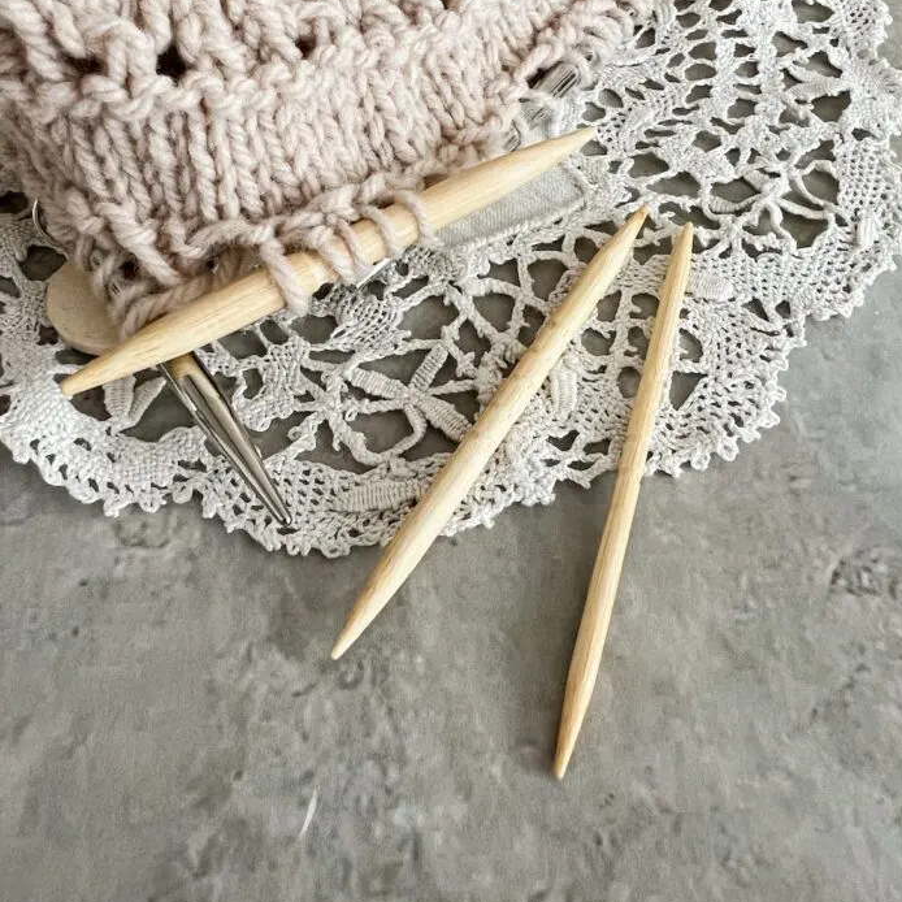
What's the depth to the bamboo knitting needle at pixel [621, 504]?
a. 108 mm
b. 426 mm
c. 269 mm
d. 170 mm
c
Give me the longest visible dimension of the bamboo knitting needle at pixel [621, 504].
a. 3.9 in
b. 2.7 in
a
